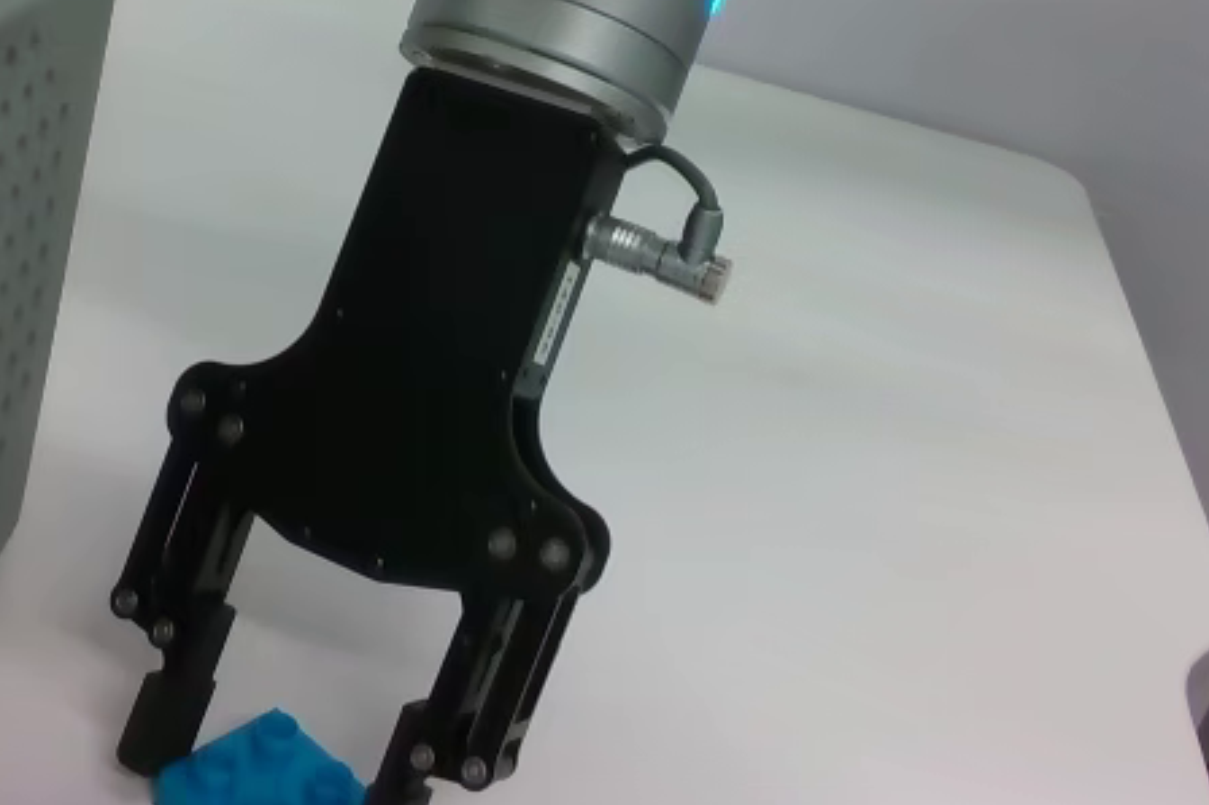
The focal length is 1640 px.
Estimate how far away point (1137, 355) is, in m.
0.631
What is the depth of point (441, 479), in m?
0.293
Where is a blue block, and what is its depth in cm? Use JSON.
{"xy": [260, 773], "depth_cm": 32.0}
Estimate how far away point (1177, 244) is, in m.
0.828
